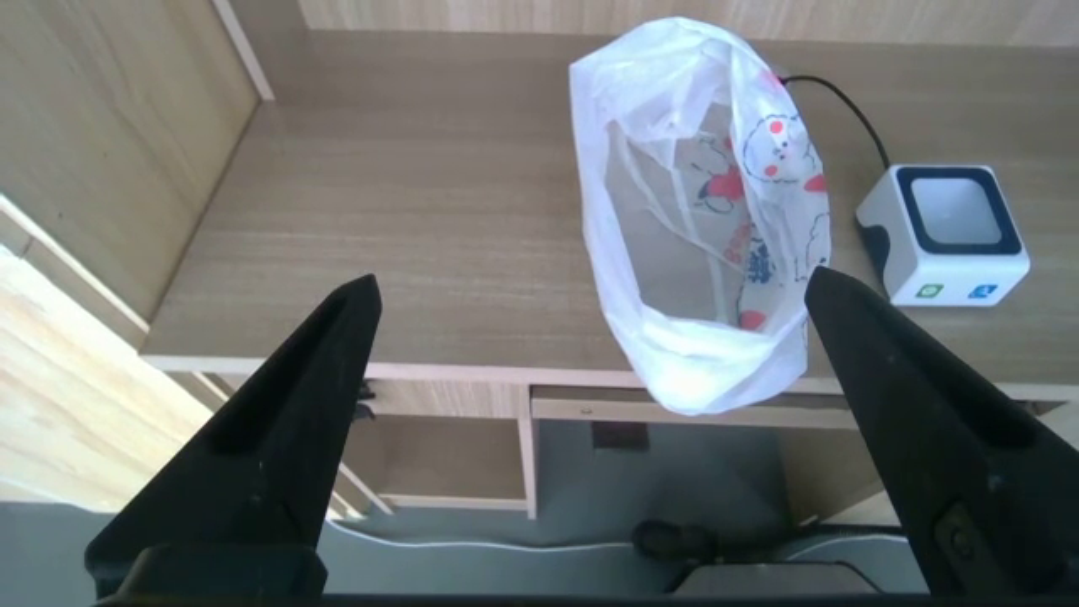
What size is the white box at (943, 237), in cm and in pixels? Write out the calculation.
True span ≈ 12.1 cm
Edge pixels: (943, 166), (943, 306)
Apparent span = 306 − 166 = 140 px
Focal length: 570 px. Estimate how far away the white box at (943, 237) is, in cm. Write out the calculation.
Distance = focal length × true span ÷ apparent span = 570 × 12.1 ÷ 140 = 49.3 cm
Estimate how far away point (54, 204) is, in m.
0.38
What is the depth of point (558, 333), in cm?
46.6
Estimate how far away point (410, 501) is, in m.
1.02
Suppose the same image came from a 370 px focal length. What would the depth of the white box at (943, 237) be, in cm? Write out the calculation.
Distance = focal length × true span ÷ apparent span = 370 × 12.1 ÷ 140 = 32.0 cm
